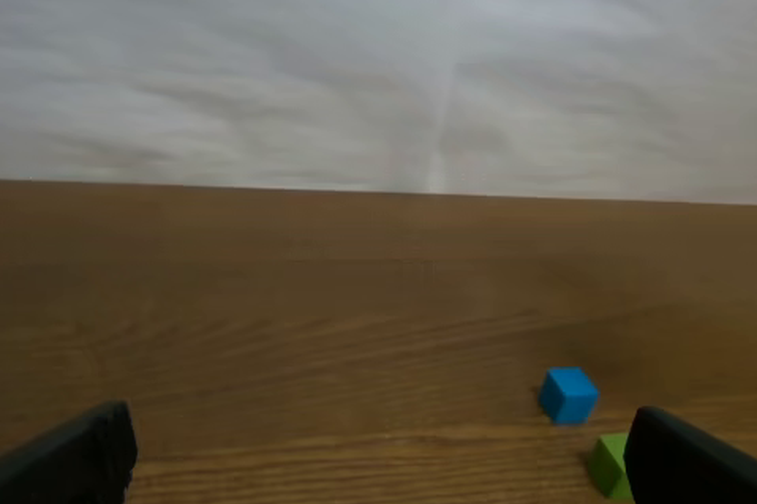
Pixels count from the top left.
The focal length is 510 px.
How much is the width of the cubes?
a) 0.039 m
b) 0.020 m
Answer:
a) 0.039 m
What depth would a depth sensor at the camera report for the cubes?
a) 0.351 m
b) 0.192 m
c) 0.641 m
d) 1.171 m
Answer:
a) 0.351 m
